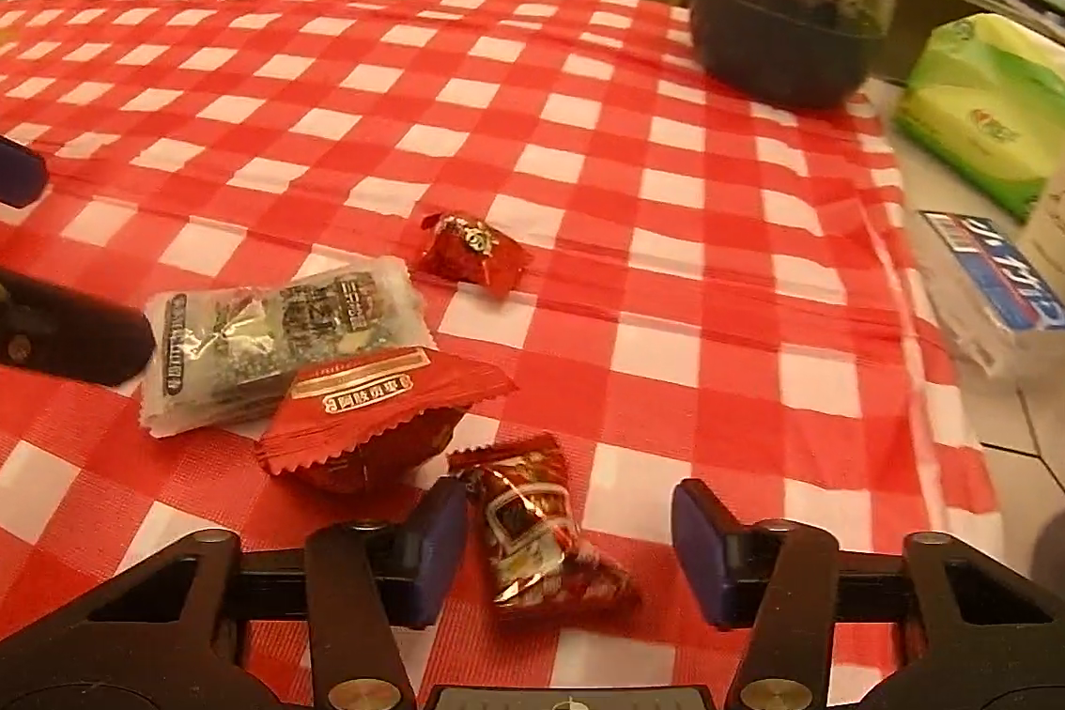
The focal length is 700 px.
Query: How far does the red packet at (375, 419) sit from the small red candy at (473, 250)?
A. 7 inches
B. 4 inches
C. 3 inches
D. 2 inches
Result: B
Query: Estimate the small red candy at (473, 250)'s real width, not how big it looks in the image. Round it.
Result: 1 inch
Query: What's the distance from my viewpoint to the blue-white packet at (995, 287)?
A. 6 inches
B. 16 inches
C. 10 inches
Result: C
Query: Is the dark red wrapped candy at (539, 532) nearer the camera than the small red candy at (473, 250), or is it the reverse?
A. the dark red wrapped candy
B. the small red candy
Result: A
